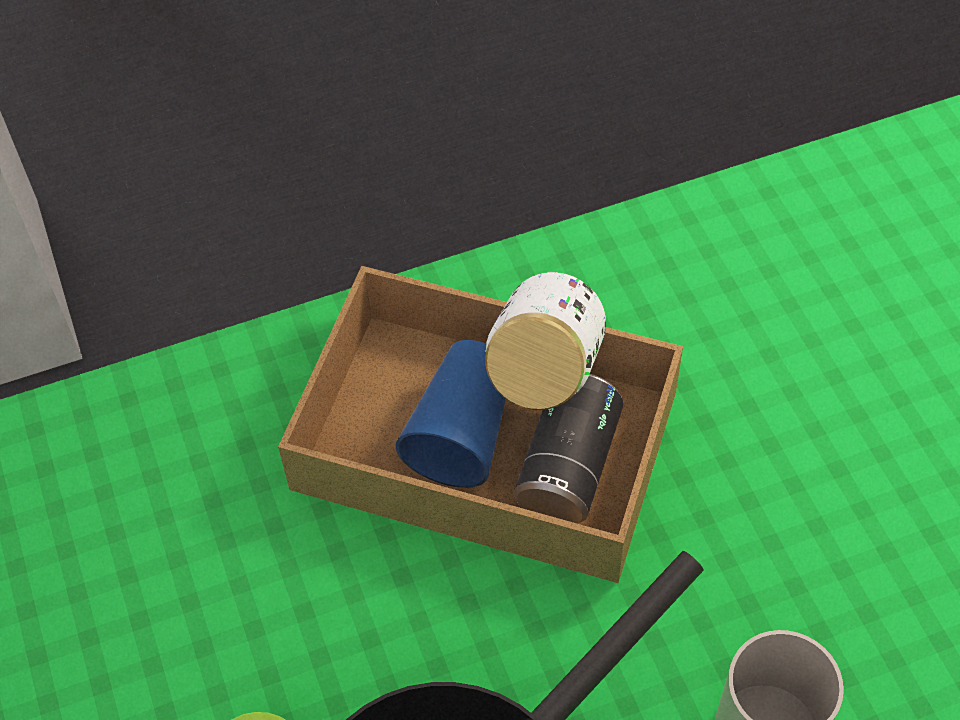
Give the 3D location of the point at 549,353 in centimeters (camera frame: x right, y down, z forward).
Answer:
(5.6, -0.5, 122.5)

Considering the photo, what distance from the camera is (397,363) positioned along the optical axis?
1.405 meters

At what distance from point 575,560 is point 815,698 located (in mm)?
223

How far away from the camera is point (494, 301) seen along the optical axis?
1.353 m

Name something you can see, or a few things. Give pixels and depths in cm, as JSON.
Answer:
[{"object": "jar", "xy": [545, 341], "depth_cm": 122.1}, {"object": "can", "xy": [570, 452], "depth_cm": 127.2}]

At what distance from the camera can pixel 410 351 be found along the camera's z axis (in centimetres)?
141.2

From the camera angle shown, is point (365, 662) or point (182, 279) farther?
point (182, 279)

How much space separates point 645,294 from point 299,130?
1.495 m

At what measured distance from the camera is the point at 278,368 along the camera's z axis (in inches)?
55.44

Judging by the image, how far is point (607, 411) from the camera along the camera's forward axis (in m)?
1.305

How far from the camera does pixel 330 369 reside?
1.345 metres

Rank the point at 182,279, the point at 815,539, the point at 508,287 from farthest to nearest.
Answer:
1. the point at 182,279
2. the point at 508,287
3. the point at 815,539

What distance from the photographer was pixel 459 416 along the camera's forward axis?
127.7 centimetres

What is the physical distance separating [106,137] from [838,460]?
1.853 meters

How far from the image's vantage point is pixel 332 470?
1278mm

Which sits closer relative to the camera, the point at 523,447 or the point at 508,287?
the point at 523,447

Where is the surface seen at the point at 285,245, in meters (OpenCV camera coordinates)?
(-0.342, -0.201, 2.660)

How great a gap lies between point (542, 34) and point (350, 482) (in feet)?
5.971
